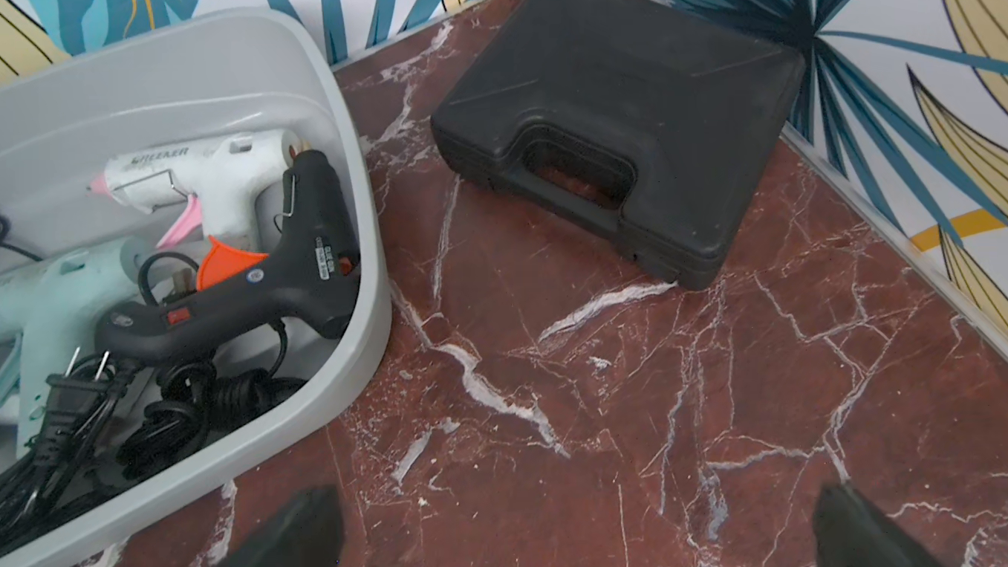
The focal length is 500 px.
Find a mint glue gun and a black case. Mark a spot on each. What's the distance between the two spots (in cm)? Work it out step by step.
Mint glue gun: pixel (38, 308), depth ≈ 33.1 cm
Black case: pixel (612, 91), depth ≈ 36.7 cm
Gap in the image plane ≈ 40.9 cm
Depth gap = 36.7 - 33.1 = 3.6 cm
Total distance = sqrt(gap in the image plane^2 + depth gap^2) = sqrt(40.9^2 + 3.6^2) = 41.1 cm
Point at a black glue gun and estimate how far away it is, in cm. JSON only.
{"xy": [305, 280], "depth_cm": 33.8}
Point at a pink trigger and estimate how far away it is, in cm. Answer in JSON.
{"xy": [192, 218], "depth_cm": 38.9}
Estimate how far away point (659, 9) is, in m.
0.404
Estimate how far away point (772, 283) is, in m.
0.363
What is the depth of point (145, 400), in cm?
30.7
